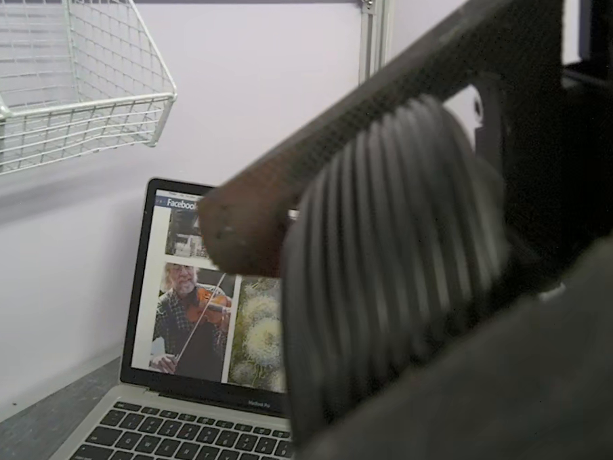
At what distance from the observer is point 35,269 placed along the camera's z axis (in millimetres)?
549

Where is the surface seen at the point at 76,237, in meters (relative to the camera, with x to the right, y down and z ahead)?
(-0.235, 0.006, 0.566)

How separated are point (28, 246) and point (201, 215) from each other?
1.711ft

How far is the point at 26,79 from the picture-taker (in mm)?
467

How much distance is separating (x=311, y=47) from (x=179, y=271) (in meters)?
0.37

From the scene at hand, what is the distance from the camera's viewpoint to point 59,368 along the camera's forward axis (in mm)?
591

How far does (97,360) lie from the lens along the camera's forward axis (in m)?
0.61

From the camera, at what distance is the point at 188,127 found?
0.61 metres

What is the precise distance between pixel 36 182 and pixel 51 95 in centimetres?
8.9

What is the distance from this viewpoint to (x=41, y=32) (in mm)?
464

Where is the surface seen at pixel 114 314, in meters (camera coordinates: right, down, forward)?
(-0.218, 0.093, 0.625)

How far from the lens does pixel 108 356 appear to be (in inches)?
23.96

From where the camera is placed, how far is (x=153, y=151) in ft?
1.94

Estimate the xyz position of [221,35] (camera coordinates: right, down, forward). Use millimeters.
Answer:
(-96, -226, 598)

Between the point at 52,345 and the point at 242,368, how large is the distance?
0.719 feet

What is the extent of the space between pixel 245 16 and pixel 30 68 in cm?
24.8

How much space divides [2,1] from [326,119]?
0.47m

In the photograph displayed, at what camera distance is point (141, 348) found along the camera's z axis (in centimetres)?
53.6
